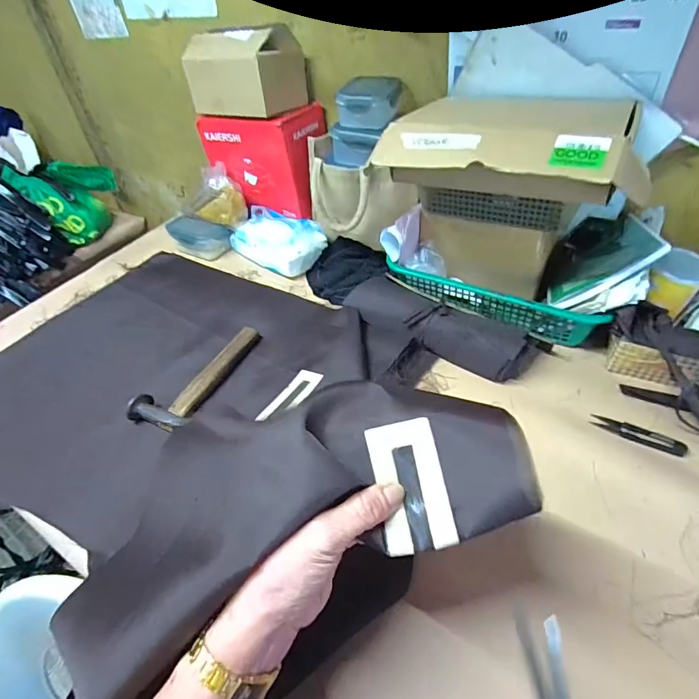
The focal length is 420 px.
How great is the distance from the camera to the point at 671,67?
1.726 ft

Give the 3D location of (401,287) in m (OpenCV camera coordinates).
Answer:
(0.087, -0.103, 0.693)

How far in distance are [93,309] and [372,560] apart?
64.7 centimetres

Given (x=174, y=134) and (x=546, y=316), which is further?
(x=174, y=134)

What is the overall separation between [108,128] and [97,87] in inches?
4.49

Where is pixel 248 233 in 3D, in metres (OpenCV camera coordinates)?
(-0.202, -0.232, 0.838)

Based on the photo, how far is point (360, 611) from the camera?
15.16 inches

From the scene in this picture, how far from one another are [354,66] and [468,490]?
80.6cm

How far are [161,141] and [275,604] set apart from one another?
4.385ft

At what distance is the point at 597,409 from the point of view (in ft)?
1.769

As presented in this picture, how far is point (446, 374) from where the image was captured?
1.969ft

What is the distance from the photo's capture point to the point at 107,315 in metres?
0.708

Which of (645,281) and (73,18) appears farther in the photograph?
(73,18)

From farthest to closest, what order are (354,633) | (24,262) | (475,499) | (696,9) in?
(24,262)
(696,9)
(354,633)
(475,499)

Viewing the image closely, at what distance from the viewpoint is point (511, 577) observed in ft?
1.324

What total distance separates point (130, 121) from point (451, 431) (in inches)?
54.53

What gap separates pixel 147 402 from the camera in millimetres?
582

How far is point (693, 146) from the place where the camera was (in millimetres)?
563

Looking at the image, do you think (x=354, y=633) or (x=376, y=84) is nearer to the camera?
(x=354, y=633)

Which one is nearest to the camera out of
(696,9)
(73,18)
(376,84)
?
(696,9)

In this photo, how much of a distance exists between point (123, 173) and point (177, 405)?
118.8 cm

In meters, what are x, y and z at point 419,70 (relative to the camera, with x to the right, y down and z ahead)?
(0.121, -0.479, 0.717)

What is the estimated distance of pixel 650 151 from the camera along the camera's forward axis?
1.902ft
